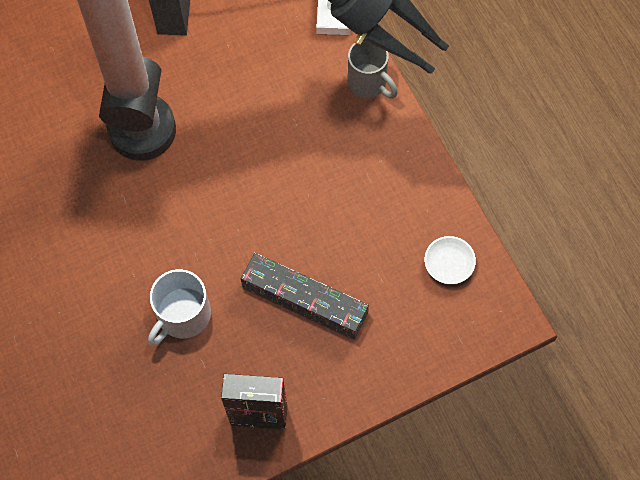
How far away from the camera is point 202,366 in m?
1.907

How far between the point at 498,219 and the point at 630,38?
573 millimetres

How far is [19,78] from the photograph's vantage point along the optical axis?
209.4 centimetres

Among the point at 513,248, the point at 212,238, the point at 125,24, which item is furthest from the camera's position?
the point at 513,248

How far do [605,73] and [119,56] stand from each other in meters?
1.481

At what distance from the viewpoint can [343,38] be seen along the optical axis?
2116mm

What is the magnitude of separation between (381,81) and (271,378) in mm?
582

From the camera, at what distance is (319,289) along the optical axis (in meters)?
1.906

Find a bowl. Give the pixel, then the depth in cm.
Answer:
(450, 260), 196.1 cm

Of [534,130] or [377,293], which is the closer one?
[377,293]

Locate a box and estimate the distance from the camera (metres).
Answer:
[304, 295], 1.903 metres

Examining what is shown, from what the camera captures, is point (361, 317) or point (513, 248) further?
point (513, 248)

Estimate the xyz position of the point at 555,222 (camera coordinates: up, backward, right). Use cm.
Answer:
(3.9, -274.7, 52.8)

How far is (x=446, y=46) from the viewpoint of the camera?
1733mm

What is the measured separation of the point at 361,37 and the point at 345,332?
0.480 meters

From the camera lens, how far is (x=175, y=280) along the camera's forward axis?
1.911 meters

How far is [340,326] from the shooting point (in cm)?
189.3

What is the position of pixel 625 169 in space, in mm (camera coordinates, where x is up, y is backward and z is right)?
(161, -2792, 696)

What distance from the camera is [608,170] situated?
2791 millimetres
